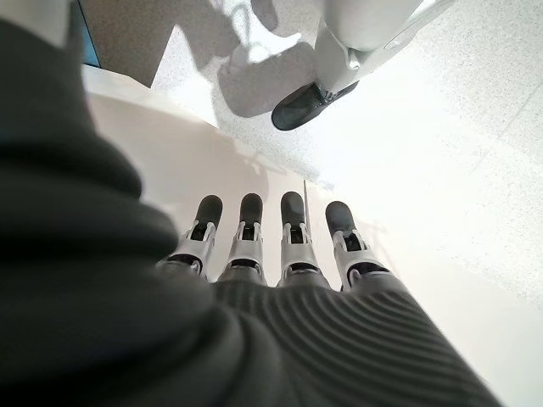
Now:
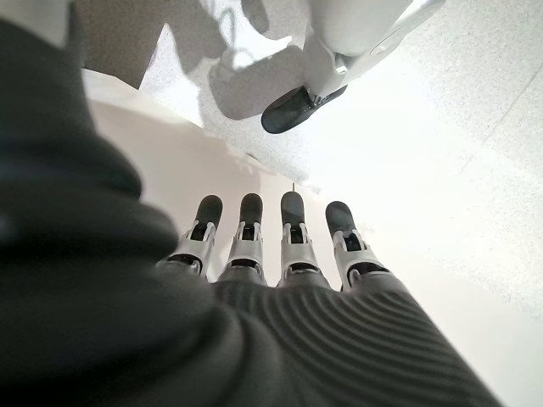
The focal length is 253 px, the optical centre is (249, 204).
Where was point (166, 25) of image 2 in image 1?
[177, 24]
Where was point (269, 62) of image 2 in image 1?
[279, 59]
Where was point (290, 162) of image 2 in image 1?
[300, 159]
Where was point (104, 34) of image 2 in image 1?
[117, 34]
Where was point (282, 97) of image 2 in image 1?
[292, 93]
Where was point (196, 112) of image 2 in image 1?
[207, 110]
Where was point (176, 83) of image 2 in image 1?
[186, 82]
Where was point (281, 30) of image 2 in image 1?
[291, 26]
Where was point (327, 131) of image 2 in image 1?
[337, 128]
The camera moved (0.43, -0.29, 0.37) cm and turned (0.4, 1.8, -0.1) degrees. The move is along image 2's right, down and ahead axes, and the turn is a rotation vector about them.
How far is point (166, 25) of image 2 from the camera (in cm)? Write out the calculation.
Same point in image 1: (177, 24)
Lens distortion: small
Corrected for the turn = (177, 24) rotated by (-0.4, -1.8, 0.1) degrees = (169, 25)
Parallax in x = 169 - 166 = 3 px, too small to triangulate
Depth ≈ 52.6 cm
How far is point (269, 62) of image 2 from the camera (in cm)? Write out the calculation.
Same point in image 1: (279, 59)
Lens distortion: small
Corrected for the turn = (279, 59) rotated by (-0.4, -1.8, 0.1) degrees = (271, 62)
Parallax in x = 271 - 269 = 2 px, too small to triangulate
Depth ≈ 51.6 cm
